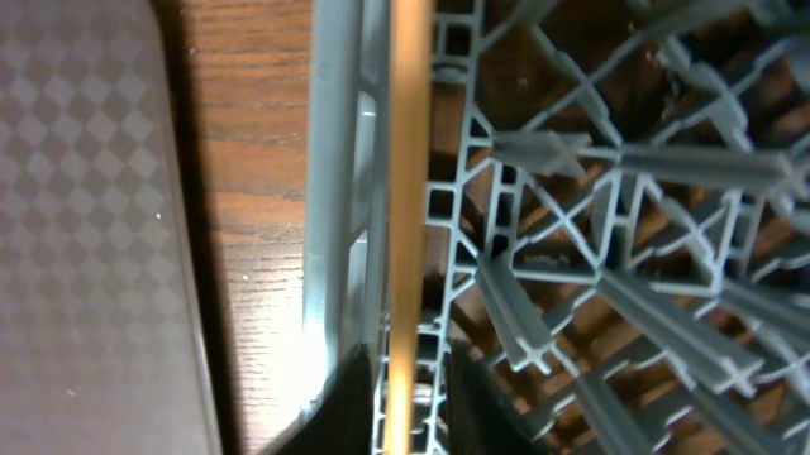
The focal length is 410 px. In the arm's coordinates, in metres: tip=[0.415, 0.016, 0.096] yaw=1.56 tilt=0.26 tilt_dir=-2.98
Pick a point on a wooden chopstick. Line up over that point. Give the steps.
Wooden chopstick: pixel (408, 151)
Where the gripper would land: (401, 369)
Gap right in the picture ≈ 0.001 m
Gap up in the picture ≈ 0.052 m
Picture right, in the arm's axes = (cos(yaw), sin(yaw)) = (cos(1.56), sin(1.56)) = (0.011, 1.000)
Picture up, in the arm's axes = (-sin(yaw), cos(yaw)) = (-1.000, 0.011)
Move = gap right * picture right + gap up * picture up = 0.001 * (0.011, 1.000) + 0.052 * (-1.000, 0.011) = (-0.052, 0.002) m
New position = tip + move = (0.415, 0.016) + (-0.052, 0.002) = (0.363, 0.018) m
Length of the move = sqrt((-0.052)^2 + 0.002^2) = 0.052 m
Lined up to begin with (within 0.02 m)? 0.052 >= 0.02, so no
